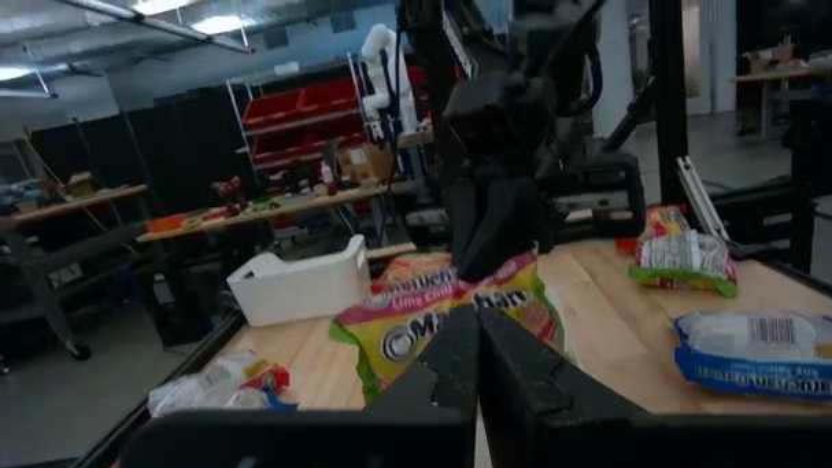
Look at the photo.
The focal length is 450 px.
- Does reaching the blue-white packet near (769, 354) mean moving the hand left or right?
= right
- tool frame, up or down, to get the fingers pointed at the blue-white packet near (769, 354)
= down
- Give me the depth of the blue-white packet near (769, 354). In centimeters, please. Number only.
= 33.8
